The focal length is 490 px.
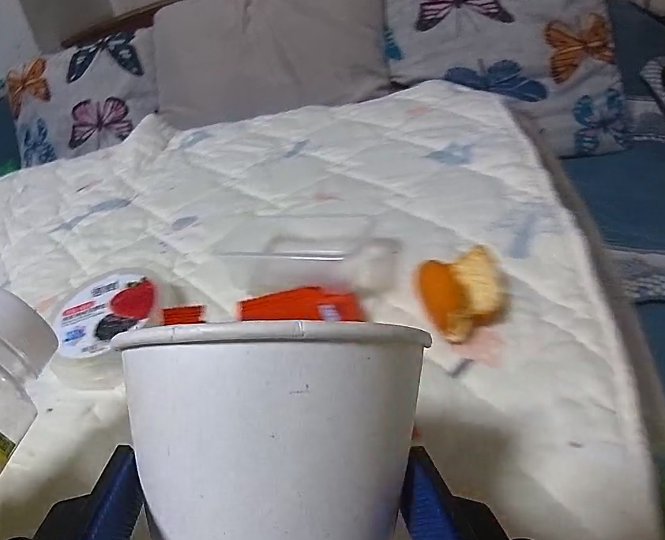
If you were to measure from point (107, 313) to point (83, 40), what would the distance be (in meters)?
1.572

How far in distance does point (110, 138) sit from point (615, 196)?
119.8 centimetres

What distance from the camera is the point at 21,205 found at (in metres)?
0.502

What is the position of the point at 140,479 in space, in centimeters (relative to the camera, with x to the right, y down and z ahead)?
(-4.5, 4.9, 10.1)

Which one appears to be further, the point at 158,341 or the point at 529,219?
the point at 529,219

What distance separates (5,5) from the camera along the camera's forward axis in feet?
3.934

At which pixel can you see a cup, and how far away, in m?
(270,493), 0.082 m

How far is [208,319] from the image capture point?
0.912ft

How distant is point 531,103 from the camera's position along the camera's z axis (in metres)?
0.973

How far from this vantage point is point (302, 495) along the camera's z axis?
8.3 centimetres

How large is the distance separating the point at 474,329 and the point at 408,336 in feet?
0.504

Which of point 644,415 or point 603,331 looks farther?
point 603,331

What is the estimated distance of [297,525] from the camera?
8.3cm

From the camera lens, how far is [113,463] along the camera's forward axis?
0.316ft

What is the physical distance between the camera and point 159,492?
0.088m

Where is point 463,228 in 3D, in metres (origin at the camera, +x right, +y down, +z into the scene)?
(0.085, -0.028, 0.310)

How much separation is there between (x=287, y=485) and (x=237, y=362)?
0.025 metres

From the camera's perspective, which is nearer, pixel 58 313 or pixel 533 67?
pixel 58 313
